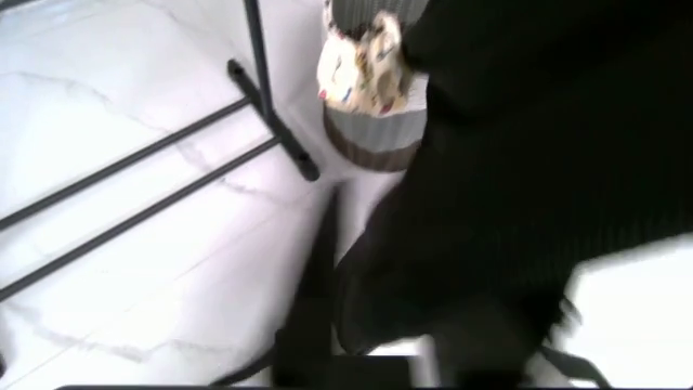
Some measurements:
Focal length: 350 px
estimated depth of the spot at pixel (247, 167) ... 34 in
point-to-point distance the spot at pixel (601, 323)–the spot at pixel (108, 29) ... 58 in
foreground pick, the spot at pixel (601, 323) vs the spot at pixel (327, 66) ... the spot at pixel (327, 66)
